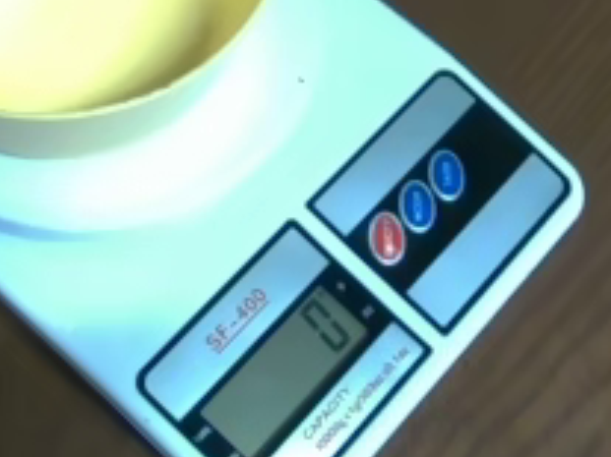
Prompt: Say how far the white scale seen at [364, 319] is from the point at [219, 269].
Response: About 44 mm apart.

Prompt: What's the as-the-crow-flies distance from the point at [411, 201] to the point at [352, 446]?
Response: Best guess: 77 mm.

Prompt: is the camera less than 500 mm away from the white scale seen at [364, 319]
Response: yes

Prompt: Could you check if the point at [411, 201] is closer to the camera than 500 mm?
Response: yes

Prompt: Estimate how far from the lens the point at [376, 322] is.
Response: It's about 278 mm away.

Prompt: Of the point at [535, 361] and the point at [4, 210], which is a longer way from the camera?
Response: My answer is the point at [535, 361].

